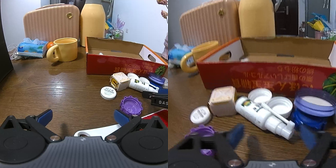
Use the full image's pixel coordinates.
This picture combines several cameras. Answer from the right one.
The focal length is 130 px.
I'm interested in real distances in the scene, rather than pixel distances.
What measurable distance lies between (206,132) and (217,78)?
12.6 centimetres

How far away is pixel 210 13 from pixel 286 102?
471 millimetres

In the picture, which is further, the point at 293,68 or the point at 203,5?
the point at 203,5

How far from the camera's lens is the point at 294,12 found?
3.77 meters

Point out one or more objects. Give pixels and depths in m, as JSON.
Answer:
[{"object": "red cardboard box", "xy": [272, 81], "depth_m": 0.221}, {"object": "white spray bottle", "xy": [259, 114], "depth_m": 0.167}, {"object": "blue lid", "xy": [313, 104], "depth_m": 0.160}, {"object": "cream square container", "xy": [222, 103], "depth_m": 0.198}, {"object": "white round puck", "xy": [201, 115], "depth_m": 0.208}]

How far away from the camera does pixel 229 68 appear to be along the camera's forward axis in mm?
237

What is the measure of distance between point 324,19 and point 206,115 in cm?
264.3

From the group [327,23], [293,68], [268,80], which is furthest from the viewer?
[327,23]

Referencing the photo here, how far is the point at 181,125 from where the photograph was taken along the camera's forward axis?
0.20 meters

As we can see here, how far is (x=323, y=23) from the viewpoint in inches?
79.24

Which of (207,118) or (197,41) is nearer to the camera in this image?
(207,118)

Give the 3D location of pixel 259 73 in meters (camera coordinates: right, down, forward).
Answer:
(0.012, -0.018, 0.221)

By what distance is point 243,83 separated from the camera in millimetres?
247

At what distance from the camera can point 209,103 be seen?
0.20 metres

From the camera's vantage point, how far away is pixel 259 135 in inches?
6.66

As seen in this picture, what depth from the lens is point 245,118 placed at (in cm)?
18.9

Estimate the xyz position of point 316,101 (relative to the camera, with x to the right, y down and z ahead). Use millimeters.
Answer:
(93, 25, 168)

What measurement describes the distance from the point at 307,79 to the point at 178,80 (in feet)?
1.30
